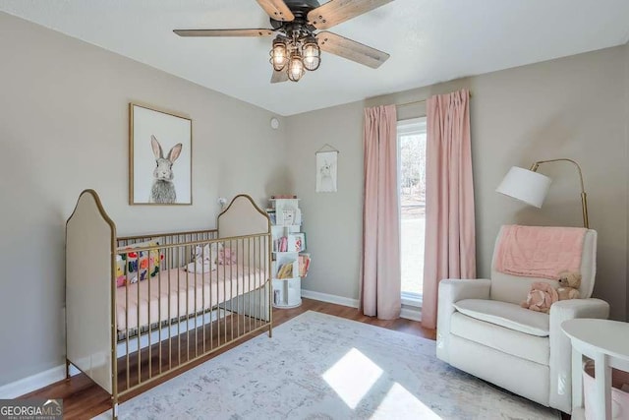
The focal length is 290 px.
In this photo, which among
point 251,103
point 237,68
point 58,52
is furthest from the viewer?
point 251,103

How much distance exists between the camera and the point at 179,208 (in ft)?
9.23

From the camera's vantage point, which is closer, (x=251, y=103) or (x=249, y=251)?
(x=249, y=251)

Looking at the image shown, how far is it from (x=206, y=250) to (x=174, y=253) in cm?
32

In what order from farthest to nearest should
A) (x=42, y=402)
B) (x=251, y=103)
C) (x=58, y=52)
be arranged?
1. (x=251, y=103)
2. (x=58, y=52)
3. (x=42, y=402)

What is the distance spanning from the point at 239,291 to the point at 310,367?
32.8 inches

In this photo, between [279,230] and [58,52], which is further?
[279,230]

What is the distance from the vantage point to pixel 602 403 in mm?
1265

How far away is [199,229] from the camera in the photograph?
2.99 meters

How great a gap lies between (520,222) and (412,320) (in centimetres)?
141

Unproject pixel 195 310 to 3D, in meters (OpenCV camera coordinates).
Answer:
(-0.86, 0.72, 2.13)

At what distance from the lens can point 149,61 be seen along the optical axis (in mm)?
2498

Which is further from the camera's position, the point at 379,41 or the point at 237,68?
the point at 237,68

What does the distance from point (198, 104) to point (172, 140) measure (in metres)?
0.50

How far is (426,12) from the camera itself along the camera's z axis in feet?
6.05

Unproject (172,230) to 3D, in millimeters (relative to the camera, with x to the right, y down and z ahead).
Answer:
(-1328, 193, 2758)

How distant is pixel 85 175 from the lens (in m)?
2.20

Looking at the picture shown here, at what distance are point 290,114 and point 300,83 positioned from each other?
108 centimetres

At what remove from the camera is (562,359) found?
1.61 metres

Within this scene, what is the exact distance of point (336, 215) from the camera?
3658mm

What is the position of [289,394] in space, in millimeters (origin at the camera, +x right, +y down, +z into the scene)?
(-158, 1165, 1859)

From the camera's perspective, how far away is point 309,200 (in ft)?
12.7

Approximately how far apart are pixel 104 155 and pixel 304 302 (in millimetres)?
2593
